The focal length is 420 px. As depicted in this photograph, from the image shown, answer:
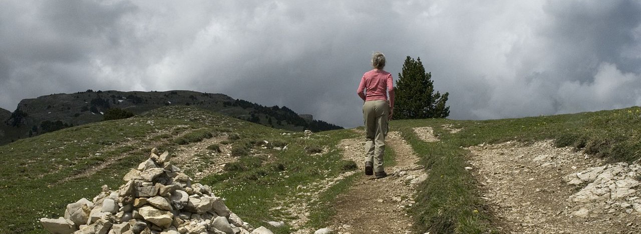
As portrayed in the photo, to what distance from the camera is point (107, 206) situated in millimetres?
7918

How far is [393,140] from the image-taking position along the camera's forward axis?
102ft

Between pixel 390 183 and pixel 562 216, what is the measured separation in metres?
6.10

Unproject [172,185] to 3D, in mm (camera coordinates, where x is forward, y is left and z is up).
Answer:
(8461, 3007, -1383)

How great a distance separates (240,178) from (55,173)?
15677 millimetres

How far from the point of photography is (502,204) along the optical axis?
905cm

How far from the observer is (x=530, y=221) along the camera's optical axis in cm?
800

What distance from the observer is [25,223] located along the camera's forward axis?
15469 millimetres

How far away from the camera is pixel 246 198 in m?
14.5

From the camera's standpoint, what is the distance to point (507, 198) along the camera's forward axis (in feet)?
30.9

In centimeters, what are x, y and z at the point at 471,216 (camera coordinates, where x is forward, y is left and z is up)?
(799, -290, -190)

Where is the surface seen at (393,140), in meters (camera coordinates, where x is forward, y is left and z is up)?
(30.84, -5.39, -1.77)

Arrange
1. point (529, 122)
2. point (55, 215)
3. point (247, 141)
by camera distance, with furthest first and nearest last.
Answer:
point (247, 141)
point (529, 122)
point (55, 215)

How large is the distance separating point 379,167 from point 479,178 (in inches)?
147

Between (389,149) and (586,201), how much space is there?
57.0 ft

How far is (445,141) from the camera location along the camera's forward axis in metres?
22.3

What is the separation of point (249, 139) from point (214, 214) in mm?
31006

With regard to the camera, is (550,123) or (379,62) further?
(550,123)

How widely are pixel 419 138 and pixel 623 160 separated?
18952 millimetres

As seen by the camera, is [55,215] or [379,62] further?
[55,215]

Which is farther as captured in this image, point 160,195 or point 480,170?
point 480,170

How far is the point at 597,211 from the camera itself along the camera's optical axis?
7.66 meters

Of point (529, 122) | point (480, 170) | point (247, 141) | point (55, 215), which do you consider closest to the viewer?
point (480, 170)
